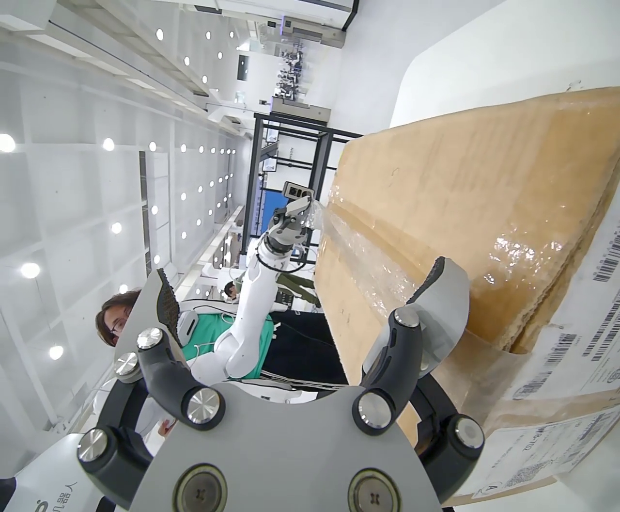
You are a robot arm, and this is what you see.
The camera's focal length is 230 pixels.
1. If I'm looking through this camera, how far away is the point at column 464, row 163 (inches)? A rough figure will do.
5 inches
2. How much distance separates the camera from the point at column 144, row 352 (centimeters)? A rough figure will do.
7 centimeters
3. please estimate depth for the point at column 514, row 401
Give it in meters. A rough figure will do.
0.10 meters
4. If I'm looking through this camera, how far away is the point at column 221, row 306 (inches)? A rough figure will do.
41 inches
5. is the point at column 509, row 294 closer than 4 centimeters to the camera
no
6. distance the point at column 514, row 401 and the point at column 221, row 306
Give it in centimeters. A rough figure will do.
106 centimeters
